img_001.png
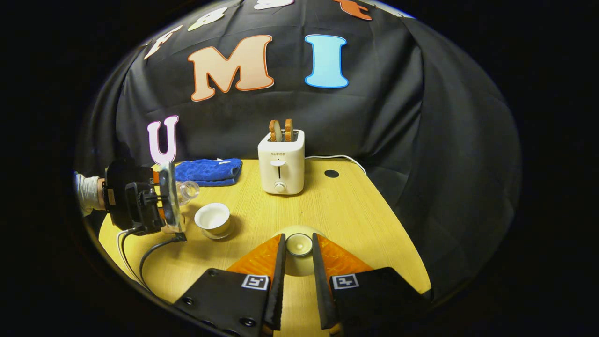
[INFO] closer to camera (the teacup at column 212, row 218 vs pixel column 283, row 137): The teacup at column 212, row 218
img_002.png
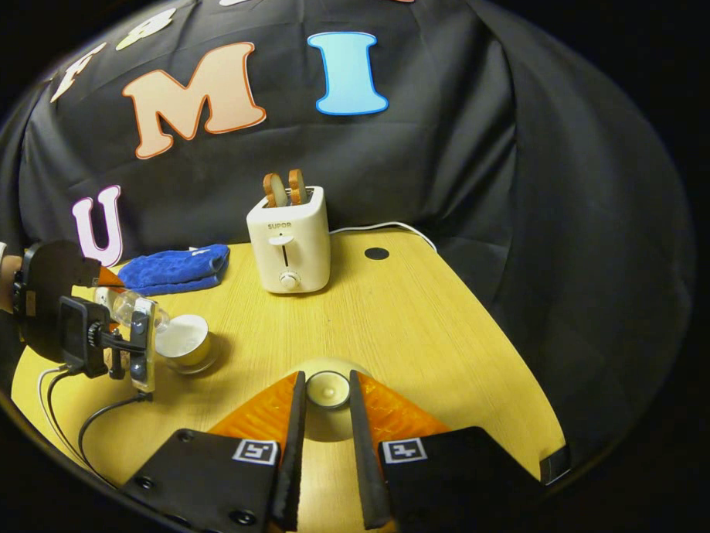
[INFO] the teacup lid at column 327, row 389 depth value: 129 mm
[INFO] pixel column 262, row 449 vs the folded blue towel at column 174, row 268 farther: The folded blue towel at column 174, row 268
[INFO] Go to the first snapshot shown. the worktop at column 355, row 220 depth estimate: 338 mm
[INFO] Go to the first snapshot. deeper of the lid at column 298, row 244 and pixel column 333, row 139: Pixel column 333, row 139
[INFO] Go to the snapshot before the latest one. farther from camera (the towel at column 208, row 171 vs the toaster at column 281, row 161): The towel
